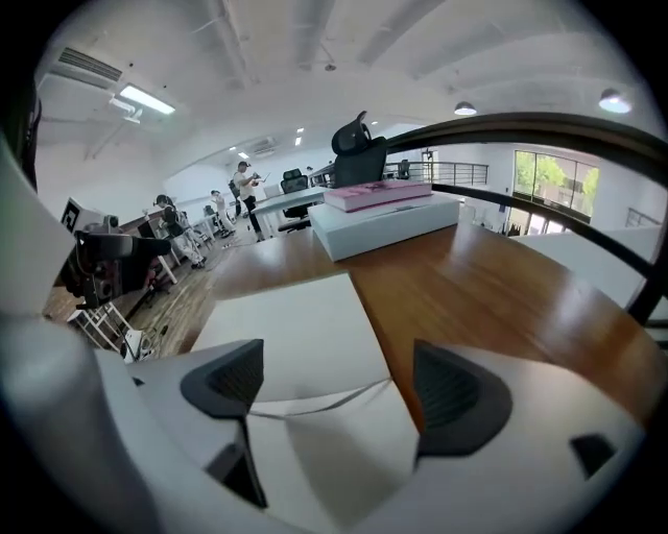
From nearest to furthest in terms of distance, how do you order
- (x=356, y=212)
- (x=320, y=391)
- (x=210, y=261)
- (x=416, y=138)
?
(x=320, y=391)
(x=356, y=212)
(x=416, y=138)
(x=210, y=261)

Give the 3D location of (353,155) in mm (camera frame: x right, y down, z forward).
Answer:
(105, -564, 722)

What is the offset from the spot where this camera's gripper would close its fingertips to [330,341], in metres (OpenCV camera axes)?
(0.004, 0.019, 0.031)

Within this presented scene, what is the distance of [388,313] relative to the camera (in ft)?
0.514

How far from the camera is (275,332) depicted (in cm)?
15.8

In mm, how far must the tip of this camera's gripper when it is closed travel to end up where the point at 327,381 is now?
38

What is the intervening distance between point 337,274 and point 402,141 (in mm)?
675

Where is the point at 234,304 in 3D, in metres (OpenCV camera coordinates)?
(-0.149, 0.061, 0.211)

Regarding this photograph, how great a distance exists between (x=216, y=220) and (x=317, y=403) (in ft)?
19.707

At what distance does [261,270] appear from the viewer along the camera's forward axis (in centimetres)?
29.6

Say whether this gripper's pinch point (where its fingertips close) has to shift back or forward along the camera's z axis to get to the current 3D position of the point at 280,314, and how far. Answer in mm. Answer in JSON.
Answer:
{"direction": "forward", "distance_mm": 75}

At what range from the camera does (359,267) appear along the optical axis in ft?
0.793

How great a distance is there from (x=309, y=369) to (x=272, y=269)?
214 mm

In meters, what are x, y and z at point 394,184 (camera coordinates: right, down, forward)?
(0.153, -0.200, 0.355)

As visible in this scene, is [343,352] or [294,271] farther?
[294,271]

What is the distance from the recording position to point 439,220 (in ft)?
0.970

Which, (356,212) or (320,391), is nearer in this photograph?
(320,391)

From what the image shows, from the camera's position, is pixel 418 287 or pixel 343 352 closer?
pixel 343 352

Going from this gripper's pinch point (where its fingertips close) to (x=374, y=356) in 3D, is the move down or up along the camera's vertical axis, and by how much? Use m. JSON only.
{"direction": "down", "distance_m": 0.023}

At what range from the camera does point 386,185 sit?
1.157 ft

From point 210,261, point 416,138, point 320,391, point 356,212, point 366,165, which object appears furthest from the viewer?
point 210,261

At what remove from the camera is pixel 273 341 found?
0.147 meters

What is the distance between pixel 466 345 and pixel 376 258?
0.178m

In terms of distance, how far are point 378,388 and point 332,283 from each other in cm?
14.2

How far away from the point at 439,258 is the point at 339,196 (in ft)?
0.727

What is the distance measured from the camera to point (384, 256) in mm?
257

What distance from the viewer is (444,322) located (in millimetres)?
129
